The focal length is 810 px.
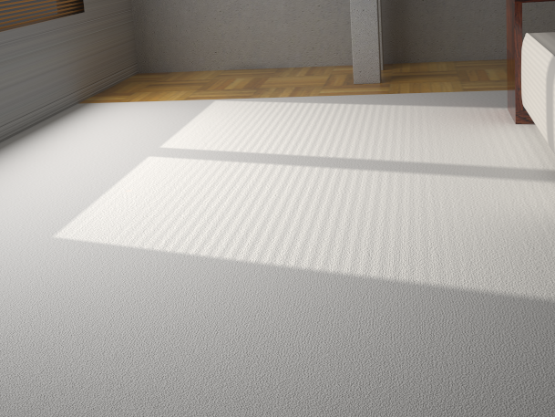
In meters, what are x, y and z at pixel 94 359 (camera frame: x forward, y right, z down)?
(2.27, -0.50, 0.41)

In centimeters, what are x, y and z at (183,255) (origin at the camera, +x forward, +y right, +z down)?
(296, -34, 17)

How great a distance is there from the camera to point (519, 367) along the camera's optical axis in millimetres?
2115

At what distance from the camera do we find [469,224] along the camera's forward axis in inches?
122

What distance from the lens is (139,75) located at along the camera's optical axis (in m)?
7.19

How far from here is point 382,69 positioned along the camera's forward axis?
658 cm

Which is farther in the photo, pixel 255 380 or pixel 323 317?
pixel 323 317

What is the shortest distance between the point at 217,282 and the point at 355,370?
0.72m

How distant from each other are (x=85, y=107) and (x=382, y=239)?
11.4 ft

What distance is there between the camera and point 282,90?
5987 millimetres

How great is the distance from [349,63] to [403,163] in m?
3.21

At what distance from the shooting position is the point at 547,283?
8.42 ft

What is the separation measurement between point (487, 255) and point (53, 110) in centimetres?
371

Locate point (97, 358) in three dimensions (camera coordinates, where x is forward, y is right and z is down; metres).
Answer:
(2.28, -0.49, 0.41)

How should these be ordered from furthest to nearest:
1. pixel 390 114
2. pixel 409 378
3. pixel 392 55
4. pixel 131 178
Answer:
pixel 392 55, pixel 390 114, pixel 131 178, pixel 409 378

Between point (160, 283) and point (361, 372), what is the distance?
2.84 ft

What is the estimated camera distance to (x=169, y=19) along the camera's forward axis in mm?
7088

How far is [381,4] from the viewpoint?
6563 mm

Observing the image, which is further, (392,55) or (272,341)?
(392,55)

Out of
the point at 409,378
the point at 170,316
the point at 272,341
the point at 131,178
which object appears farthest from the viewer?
the point at 131,178

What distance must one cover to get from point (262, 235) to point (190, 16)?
4.40m

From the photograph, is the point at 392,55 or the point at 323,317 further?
the point at 392,55

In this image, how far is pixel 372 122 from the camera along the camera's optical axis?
15.7ft
